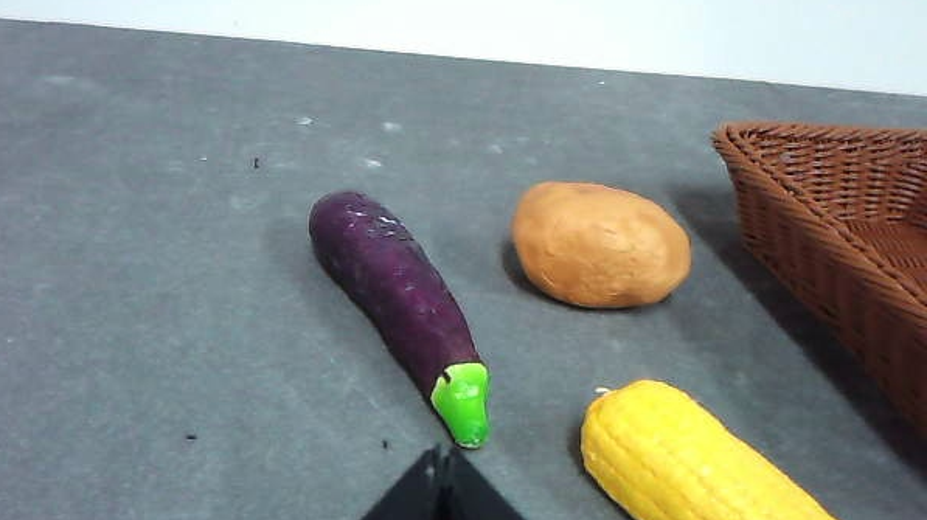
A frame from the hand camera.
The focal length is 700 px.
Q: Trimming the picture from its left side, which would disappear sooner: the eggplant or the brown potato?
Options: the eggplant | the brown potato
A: the eggplant
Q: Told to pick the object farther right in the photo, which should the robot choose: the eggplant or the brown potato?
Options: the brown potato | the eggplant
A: the brown potato
